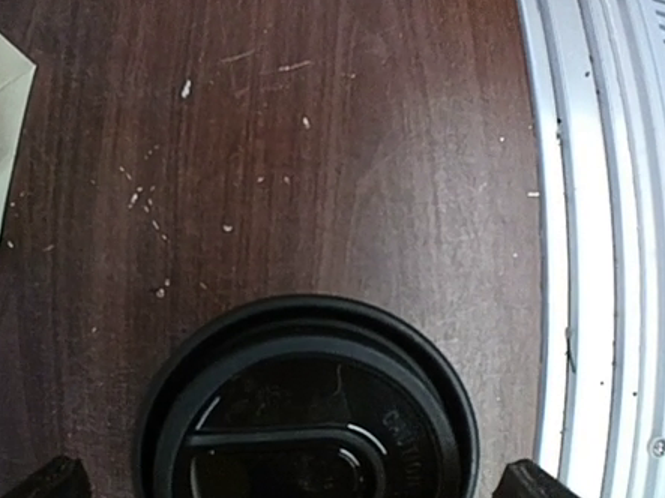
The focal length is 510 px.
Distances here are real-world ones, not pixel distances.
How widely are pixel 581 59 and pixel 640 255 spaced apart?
114mm

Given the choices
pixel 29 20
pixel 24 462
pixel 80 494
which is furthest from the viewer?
pixel 29 20

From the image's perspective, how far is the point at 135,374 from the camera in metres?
0.223

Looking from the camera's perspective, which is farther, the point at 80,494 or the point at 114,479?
the point at 114,479

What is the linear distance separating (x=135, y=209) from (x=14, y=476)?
0.160 metres

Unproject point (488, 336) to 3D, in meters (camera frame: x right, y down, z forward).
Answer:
(0.075, 0.042, 0.232)

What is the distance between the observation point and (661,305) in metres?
0.236

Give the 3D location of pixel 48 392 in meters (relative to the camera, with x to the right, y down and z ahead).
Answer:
(-0.141, 0.074, 0.219)

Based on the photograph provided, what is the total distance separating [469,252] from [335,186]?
0.071 meters

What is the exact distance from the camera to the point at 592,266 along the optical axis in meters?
0.238

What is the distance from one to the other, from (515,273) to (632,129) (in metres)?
0.113

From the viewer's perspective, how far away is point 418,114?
24.5 cm

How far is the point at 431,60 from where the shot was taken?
0.249 meters

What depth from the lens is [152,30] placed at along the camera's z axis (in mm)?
246

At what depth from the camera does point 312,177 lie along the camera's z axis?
23.8 cm

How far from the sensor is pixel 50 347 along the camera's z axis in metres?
0.222

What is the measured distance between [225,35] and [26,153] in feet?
0.415

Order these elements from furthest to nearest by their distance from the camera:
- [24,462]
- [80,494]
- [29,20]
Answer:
[29,20]
[24,462]
[80,494]

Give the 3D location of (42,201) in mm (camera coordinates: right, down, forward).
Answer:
(-150, -24, 231)

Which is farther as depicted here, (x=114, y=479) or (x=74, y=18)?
(x=74, y=18)

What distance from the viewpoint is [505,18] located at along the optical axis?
0.255 meters

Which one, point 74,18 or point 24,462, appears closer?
point 24,462

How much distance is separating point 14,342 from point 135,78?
154 mm
